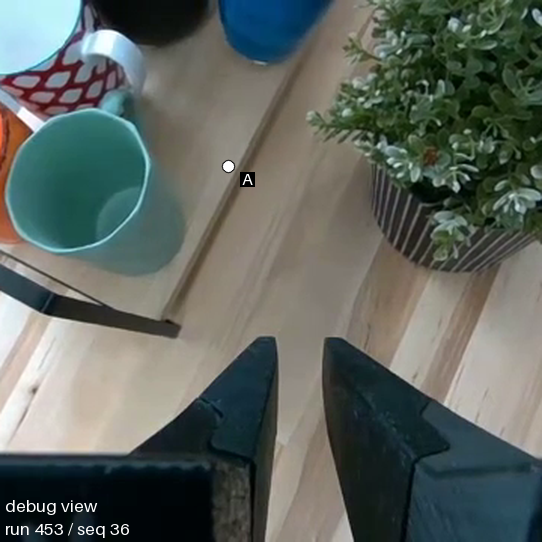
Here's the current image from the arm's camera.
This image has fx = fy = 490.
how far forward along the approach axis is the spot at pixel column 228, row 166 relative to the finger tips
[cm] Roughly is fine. 28 cm
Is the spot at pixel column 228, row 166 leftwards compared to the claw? yep
